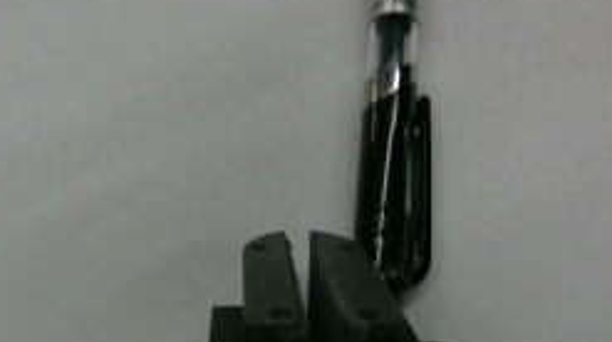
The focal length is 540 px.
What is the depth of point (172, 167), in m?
0.131
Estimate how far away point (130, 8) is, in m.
0.144
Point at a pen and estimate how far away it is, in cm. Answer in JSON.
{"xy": [392, 219], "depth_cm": 11.7}
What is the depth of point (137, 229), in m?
0.128
